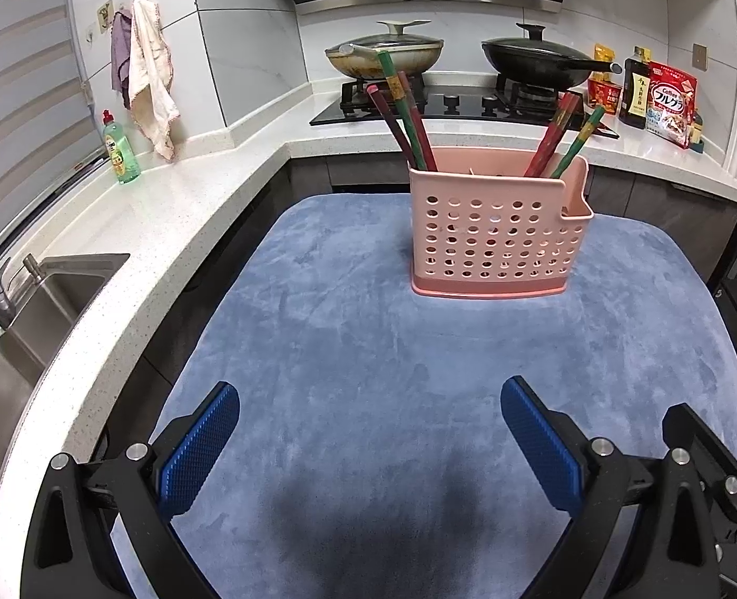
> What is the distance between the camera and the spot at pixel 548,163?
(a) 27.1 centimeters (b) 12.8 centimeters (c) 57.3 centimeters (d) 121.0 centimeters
(a)
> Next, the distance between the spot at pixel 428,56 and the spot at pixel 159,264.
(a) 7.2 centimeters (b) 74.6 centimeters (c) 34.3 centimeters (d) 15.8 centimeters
(b)
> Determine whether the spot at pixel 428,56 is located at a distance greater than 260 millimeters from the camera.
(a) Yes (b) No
(a)
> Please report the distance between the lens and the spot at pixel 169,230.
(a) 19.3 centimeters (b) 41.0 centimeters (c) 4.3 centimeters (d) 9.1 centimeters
(b)
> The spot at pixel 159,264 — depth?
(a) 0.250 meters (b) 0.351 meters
(b)
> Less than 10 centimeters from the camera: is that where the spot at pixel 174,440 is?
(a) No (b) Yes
(b)
